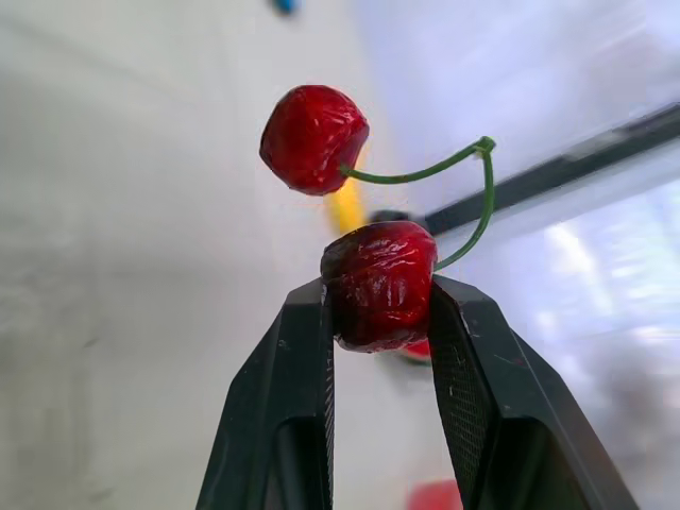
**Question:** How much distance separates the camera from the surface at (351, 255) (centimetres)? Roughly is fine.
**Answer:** 9 cm.

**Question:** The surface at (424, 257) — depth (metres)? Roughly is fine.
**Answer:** 0.09 m.

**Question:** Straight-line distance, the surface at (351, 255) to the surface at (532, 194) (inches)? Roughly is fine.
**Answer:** 28 in.

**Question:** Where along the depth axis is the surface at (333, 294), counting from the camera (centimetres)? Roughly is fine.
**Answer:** 9 cm.

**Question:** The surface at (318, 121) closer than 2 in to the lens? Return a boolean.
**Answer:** False

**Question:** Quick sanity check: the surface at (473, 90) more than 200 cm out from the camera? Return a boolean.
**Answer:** False

